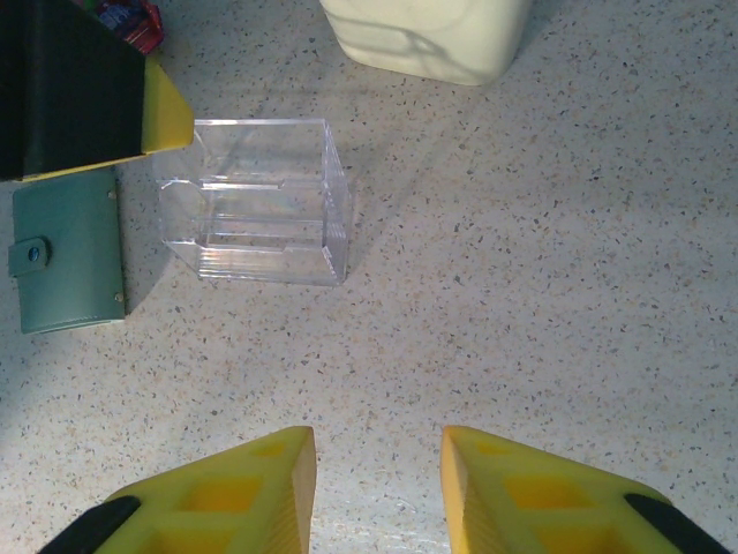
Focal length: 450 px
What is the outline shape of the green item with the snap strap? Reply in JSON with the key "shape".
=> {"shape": "rectangle"}
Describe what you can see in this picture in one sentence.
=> A clear plastic container, a green snap-closed case, part of a cream-coloured object and a partly visible shiny red and purple item lie on a speckled pale surface, with yellow gripper fingers at the bottom and a black and yellow object at the upper left.
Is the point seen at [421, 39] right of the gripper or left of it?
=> Right, as far as I can tell.
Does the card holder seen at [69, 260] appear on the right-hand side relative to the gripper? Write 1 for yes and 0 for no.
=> 0
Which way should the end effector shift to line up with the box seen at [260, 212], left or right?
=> The answer is left.
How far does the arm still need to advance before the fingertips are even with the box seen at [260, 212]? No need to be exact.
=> Roughly 9 inches.
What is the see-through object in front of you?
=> It is a clear plastic container.
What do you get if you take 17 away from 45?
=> Twenty-eight
